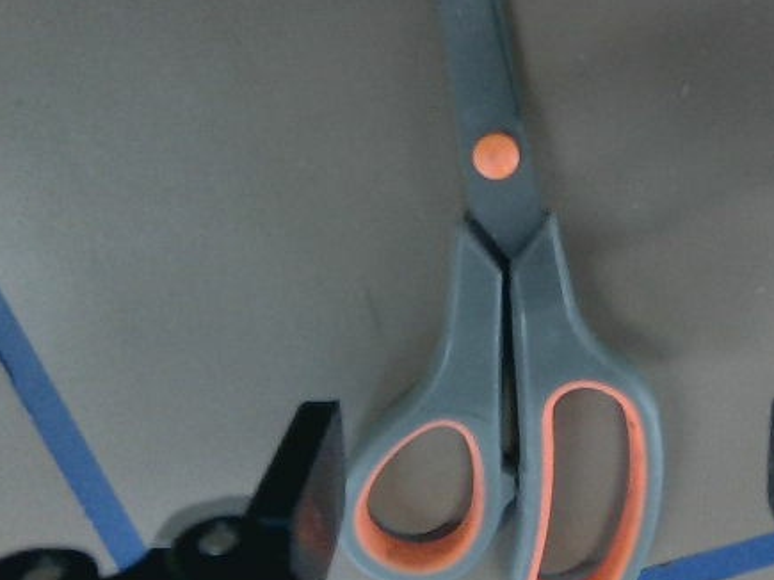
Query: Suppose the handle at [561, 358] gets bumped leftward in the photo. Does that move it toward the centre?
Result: yes
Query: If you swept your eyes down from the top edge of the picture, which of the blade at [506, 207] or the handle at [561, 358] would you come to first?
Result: the blade
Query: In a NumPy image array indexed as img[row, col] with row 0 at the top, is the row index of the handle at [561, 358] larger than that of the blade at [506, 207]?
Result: yes
